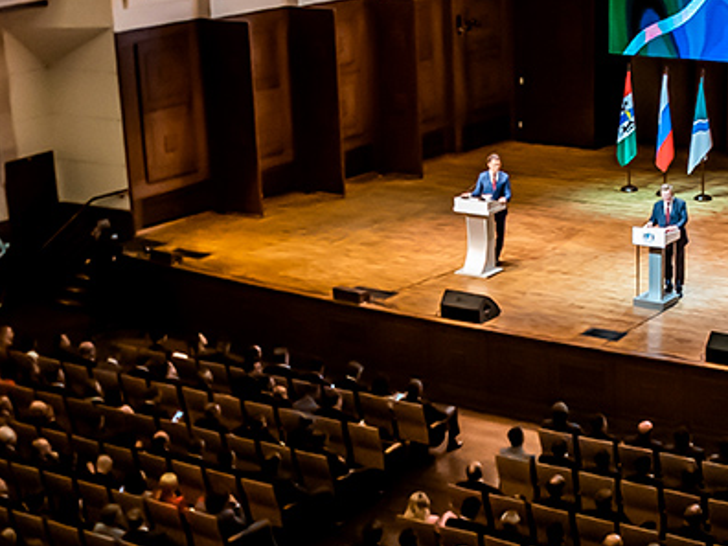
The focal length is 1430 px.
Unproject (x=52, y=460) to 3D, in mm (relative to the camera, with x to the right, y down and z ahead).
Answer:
(-2231, 1357, 10508)

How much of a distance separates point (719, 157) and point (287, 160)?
630 cm

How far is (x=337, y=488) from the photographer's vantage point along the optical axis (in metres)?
11.0

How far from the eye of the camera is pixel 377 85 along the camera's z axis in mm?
20028

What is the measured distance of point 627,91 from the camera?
53.8 feet

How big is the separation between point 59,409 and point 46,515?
2.74m

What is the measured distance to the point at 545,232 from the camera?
16998 mm

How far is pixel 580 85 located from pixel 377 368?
8188mm

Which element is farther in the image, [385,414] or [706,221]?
[706,221]

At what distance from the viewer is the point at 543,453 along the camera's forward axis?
11066 mm

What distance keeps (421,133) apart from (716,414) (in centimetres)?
887

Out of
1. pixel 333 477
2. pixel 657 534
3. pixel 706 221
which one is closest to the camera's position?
pixel 657 534

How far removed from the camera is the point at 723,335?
1235cm

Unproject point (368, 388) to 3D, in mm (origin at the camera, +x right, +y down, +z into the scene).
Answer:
(44, 1063, 13133)

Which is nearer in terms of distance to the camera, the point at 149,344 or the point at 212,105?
the point at 149,344

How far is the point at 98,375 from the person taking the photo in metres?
12.7

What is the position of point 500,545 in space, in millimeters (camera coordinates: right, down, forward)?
(890, 1777, 9221)

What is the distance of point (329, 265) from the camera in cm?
1599

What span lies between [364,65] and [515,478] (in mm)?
10269

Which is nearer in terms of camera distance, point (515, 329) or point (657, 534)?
point (657, 534)

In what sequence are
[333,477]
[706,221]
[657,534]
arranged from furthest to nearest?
[706,221], [333,477], [657,534]

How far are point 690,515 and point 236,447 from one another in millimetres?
3685

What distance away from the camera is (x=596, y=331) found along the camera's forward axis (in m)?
13.4
